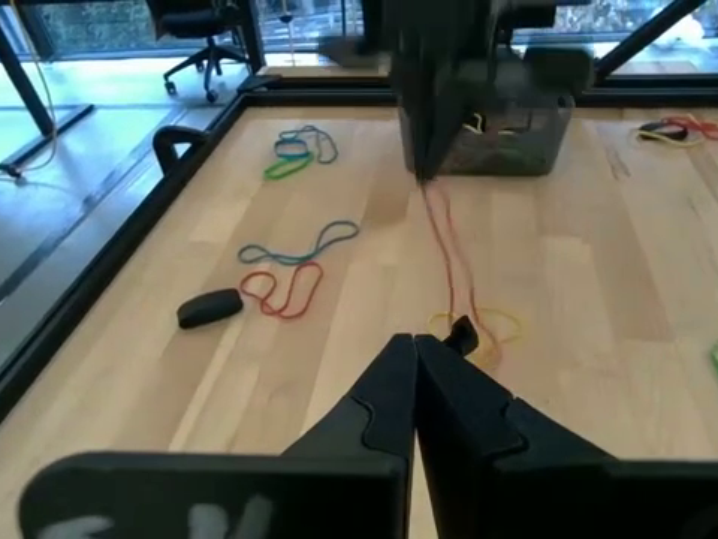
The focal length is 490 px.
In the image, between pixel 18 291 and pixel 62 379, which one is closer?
pixel 62 379

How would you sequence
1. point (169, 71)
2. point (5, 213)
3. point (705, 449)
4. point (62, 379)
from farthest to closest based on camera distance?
1. point (169, 71)
2. point (5, 213)
3. point (62, 379)
4. point (705, 449)

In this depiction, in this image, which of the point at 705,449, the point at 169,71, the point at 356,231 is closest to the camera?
the point at 705,449

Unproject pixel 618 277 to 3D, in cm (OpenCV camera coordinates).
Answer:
(23.8, 0.8, 44.2)

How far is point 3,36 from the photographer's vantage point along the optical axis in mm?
2438

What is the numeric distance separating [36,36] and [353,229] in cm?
416.5

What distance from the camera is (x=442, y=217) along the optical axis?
52.9cm

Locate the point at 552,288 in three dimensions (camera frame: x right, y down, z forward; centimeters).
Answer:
(17.6, 1.7, 43.9)

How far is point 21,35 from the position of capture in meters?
3.475

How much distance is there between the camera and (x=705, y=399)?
0.345 meters

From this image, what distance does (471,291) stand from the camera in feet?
1.456

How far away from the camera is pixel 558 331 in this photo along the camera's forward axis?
0.402m

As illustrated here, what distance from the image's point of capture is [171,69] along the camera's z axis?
3.162 m

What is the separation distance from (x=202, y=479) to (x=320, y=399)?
34.7 cm

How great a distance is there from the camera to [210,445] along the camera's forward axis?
349 mm

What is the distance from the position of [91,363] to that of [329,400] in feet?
0.700

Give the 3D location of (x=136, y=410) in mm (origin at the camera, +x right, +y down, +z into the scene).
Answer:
(-174, 111, 376)

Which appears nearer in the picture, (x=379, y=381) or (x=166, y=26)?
(x=379, y=381)

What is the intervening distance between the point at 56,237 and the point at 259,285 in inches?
80.07

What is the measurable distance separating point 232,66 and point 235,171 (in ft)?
9.868

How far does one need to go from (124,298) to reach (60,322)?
0.058m

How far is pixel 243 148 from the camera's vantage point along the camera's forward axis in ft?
2.235
